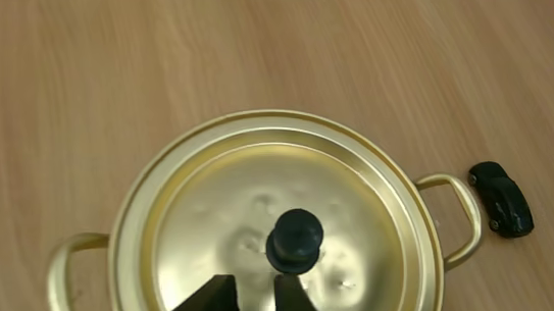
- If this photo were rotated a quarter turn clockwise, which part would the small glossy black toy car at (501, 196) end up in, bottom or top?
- bottom
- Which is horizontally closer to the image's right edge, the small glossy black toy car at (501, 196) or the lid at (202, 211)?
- the small glossy black toy car
